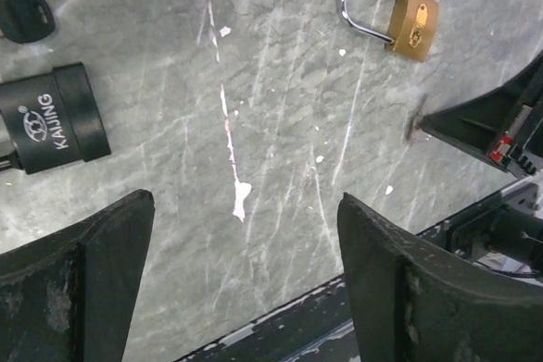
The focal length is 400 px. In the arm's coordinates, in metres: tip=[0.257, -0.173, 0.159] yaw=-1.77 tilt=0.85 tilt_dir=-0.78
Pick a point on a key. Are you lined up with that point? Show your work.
Key: pixel (20, 20)
Going straight down, the gripper lands at: (137, 137)
Error right in the image ≈ -0.062 m
Error up in the image ≈ 0.072 m
Image right, in the arm's axes = (cos(yaw), sin(yaw)) = (cos(-1.77), sin(-1.77)) = (-0.198, -0.980)
Image up, in the arm's axes = (-sin(yaw), cos(yaw)) = (0.980, -0.198)
Move = error right * image right + error up * image up = -0.062 * (-0.198, -0.980) + 0.072 * (0.980, -0.198) = (0.083, 0.047) m
New position = tip + move = (0.257, -0.173) + (0.083, 0.047) = (0.340, -0.126) m
Length of the move = sqrt(0.083^2 + 0.047^2) = 0.095 m
Lined up (within 0.02 m)? 0.095 >= 0.02, so no
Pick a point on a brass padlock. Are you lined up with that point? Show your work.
Brass padlock: pixel (408, 38)
Going straight down, the gripper lands at: (137, 137)
Error right in the image ≈ 0.241 m
Error up in the image ≈ 0.075 m
Image right, in the arm's axes = (cos(yaw), sin(yaw)) = (cos(-1.77), sin(-1.77)) = (-0.198, -0.980)
Image up, in the arm's axes = (-sin(yaw), cos(yaw)) = (0.980, -0.198)
Move = error right * image right + error up * image up = 0.241 * (-0.198, -0.980) + 0.075 * (0.980, -0.198) = (0.026, -0.251) m
New position = tip + move = (0.257, -0.173) + (0.026, -0.251) = (0.283, -0.424) m
Length of the move = sqrt(0.026^2 + (-0.251)^2) = 0.252 m
Lined up (within 0.02 m)? 0.252 >= 0.02, so no
